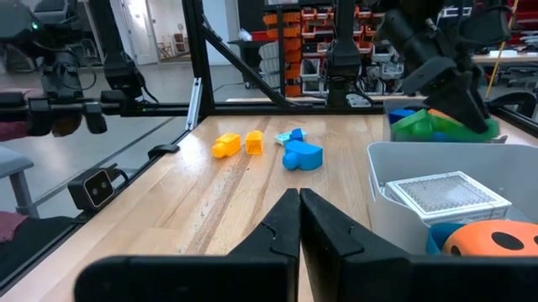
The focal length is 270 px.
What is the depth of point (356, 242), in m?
0.063
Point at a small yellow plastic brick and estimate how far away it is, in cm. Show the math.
Position in the image: (255, 137)
Edge pixels: (254, 131), (254, 154)
Span in pixels = 154 - 131 = 23 px
Actual span ≈ 4.7 cm
Depth = focal length * actual span / span in pixels = 270 * 4.7 / 23 = 55.2 cm
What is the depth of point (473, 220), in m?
0.251
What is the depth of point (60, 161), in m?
2.541
